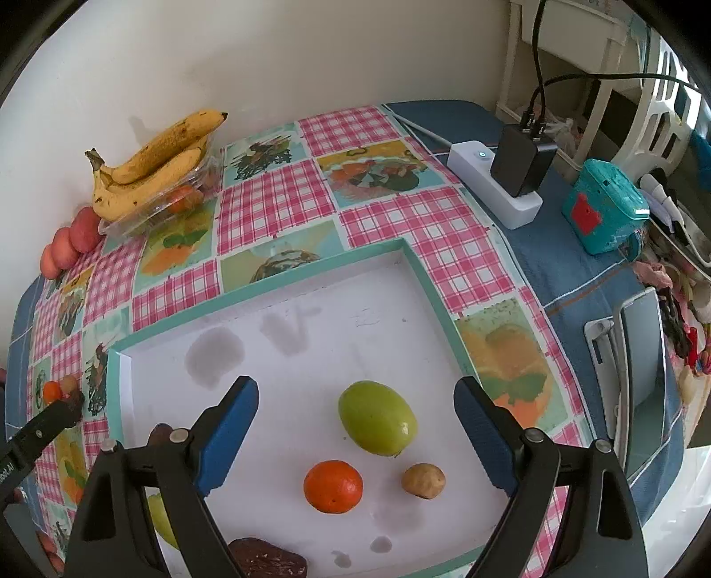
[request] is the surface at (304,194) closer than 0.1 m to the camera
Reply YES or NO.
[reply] NO
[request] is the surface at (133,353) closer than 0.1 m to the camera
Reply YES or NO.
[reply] NO
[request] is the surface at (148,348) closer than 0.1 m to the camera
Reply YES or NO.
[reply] NO
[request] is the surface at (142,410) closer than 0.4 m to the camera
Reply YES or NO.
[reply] YES
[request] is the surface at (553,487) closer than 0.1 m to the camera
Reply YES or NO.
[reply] YES
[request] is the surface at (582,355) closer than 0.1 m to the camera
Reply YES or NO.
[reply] NO
